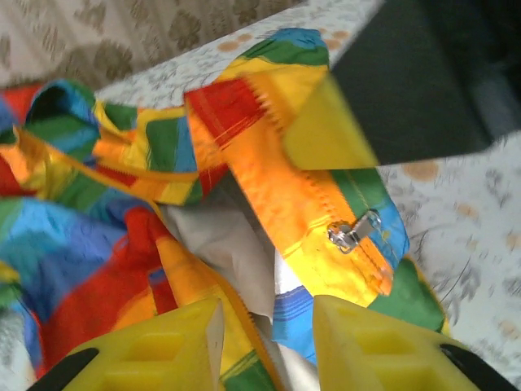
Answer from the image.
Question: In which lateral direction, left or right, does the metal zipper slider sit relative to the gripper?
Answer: Right.

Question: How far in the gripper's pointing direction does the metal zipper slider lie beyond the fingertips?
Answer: 4.9 cm.

